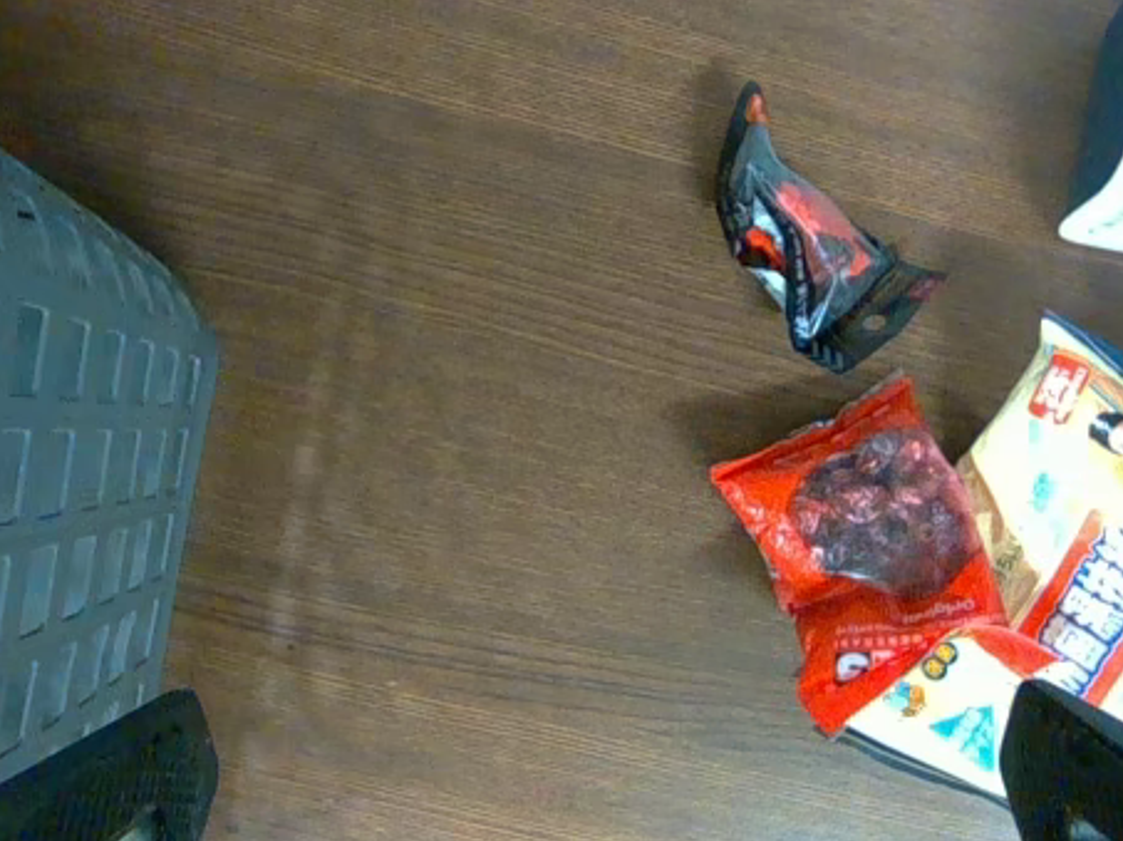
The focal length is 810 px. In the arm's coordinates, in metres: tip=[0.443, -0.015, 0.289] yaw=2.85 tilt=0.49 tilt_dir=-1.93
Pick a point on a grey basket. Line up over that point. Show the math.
Grey basket: at (21, 346)
Spot straight below the gripper: (590, 533)
Error right in the image ≈ -0.158 m
Error up in the image ≈ 0.064 m
Image right, in the arm's axes = (cos(yaw), sin(yaw)) = (cos(2.85), sin(2.85)) = (-0.958, 0.287)
Image up, in the arm's axes = (-sin(yaw), cos(yaw)) = (-0.287, -0.958)
Move = error right · image right + error up · image up = -0.158 · (-0.958, 0.287) + 0.064 · (-0.287, -0.958) = (0.133, -0.107) m
New position = tip + move = (0.443, -0.015) + (0.133, -0.107) = (0.576, -0.122) m
Distance to move = √(0.133² + (-0.107)²) = 0.171 m
Lined up before moving (within 0.02 m)? 0.171 ≥ 0.02, so no
